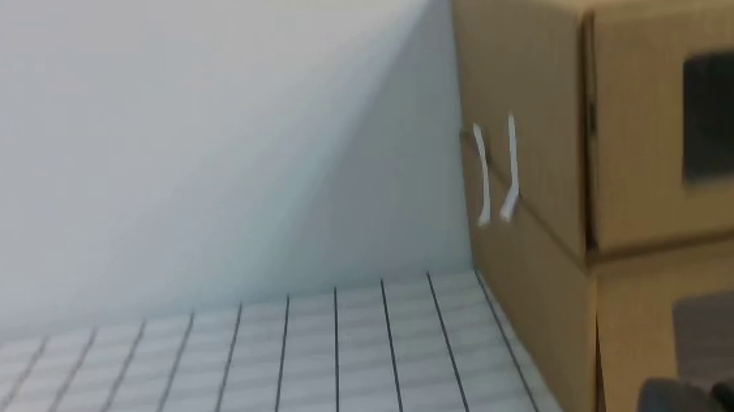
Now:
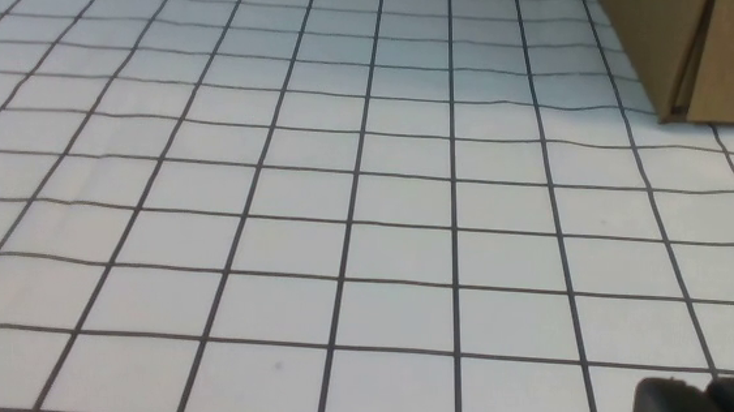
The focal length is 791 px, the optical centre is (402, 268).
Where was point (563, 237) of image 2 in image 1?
out of view
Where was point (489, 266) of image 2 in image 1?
out of view
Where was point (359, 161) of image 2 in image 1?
out of view
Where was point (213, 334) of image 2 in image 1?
out of view
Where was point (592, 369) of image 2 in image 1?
out of view
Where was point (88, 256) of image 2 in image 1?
out of view
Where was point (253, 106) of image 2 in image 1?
out of view
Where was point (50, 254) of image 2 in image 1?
out of view
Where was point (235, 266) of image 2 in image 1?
out of view
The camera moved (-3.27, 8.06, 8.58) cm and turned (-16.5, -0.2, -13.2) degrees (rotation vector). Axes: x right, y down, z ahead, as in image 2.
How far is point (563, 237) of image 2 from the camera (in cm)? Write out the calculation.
Match in image 1: out of view, so can't triangulate
Depth by eye: about 35.1 cm
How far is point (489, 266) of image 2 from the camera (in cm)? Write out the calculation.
Match in image 1: out of view, so can't triangulate
Depth by eye: about 33.4 cm
